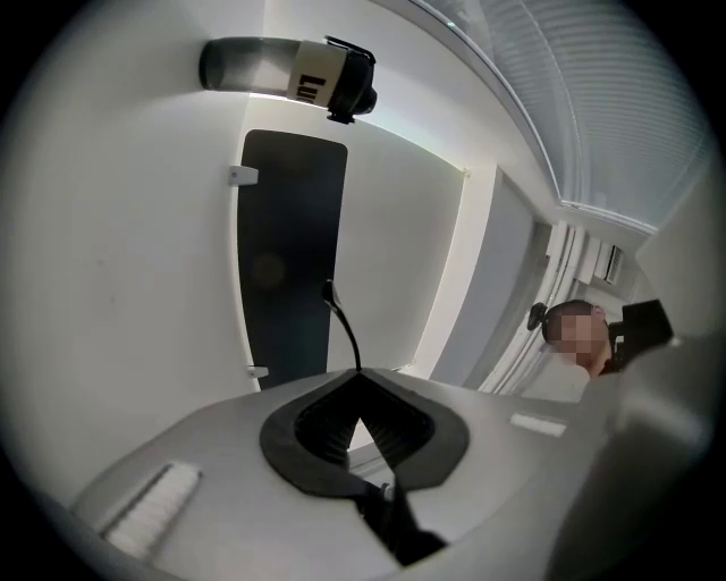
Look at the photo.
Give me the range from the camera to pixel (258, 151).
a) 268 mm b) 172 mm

a) 268 mm

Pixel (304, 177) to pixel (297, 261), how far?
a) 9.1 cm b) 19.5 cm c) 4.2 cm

b) 19.5 cm

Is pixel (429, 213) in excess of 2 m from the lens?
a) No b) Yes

a) No

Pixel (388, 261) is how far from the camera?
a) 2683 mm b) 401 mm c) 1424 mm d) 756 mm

d) 756 mm

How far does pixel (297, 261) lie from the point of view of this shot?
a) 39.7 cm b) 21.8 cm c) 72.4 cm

a) 39.7 cm

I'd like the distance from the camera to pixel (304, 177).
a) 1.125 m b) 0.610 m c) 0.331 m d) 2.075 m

c) 0.331 m

